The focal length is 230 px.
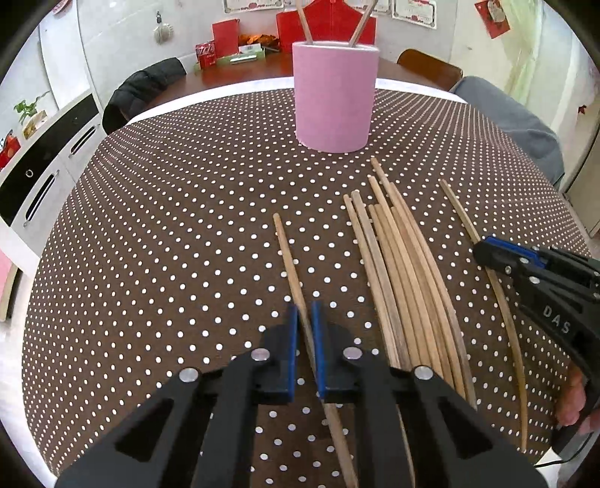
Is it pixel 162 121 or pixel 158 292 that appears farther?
pixel 162 121

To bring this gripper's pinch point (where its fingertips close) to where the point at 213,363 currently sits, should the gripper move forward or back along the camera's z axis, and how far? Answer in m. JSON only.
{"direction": "back", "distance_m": 0.018}

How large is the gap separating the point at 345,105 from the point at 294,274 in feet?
0.504

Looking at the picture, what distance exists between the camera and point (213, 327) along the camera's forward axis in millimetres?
125

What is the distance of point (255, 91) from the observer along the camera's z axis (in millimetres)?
344

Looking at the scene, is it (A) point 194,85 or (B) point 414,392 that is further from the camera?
(A) point 194,85

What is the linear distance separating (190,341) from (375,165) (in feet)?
0.666

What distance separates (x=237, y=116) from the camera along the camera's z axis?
0.278 meters

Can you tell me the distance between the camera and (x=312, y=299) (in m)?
0.135

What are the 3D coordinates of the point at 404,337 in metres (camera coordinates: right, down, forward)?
(0.059, 0.049, 0.117)

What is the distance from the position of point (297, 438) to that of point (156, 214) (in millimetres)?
203

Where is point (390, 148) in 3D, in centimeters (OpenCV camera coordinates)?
(9.7, -11.4, 22.4)

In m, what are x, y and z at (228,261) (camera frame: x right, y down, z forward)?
(-0.049, 0.007, 0.150)

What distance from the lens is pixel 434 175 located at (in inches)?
7.83

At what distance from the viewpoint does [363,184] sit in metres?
0.190

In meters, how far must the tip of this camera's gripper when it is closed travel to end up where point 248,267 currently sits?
0.045

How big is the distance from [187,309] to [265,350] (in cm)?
7.8

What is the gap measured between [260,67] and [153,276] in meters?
0.654

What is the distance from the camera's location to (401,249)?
147 millimetres

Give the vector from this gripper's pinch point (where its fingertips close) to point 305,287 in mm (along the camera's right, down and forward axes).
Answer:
(3, -13, 8)

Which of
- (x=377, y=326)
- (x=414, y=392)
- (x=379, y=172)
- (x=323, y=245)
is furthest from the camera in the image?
(x=379, y=172)

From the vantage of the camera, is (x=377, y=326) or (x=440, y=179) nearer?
(x=377, y=326)

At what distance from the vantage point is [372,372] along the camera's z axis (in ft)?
0.216

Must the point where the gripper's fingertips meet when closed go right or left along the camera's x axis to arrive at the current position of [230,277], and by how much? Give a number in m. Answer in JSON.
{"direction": "left", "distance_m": 0.046}

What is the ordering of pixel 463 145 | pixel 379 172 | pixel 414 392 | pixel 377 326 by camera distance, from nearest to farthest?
1. pixel 414 392
2. pixel 377 326
3. pixel 379 172
4. pixel 463 145

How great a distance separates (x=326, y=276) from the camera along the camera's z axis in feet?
0.469

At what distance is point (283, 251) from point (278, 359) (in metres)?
0.083
